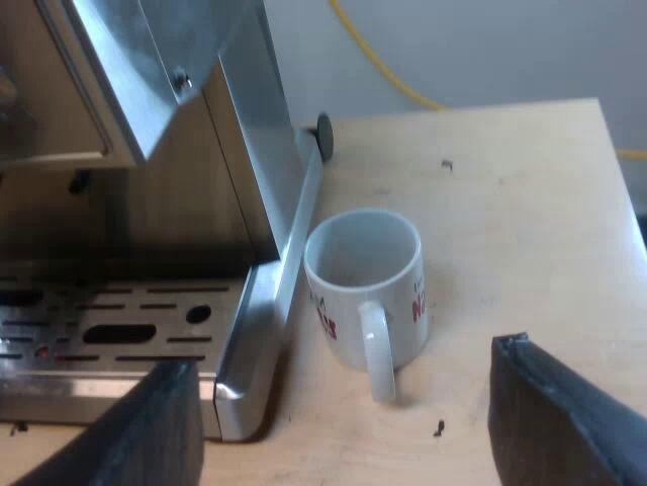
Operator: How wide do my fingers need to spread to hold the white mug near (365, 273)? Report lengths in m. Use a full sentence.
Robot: The breadth of the white mug near (365, 273) is about 0.076 meters.
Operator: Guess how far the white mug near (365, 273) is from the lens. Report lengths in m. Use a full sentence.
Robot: The z-distance from the camera to the white mug near (365, 273) is 0.473 meters.
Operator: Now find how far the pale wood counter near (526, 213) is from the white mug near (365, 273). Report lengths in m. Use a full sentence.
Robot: Measured in 3D, the distance from the white mug near (365, 273) to the pale wood counter near (526, 213) is 0.180 meters.
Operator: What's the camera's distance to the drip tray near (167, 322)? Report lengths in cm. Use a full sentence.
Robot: In this image, the depth of the drip tray near (167, 322) is roughly 45.1 centimeters.
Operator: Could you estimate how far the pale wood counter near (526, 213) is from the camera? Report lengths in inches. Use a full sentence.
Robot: Along the camera's viewing axis, the pale wood counter near (526, 213) is 22.0 inches out.
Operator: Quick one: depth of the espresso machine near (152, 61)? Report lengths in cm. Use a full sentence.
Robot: In camera coordinates, the espresso machine near (152, 61) has a depth of 30.6 centimeters.
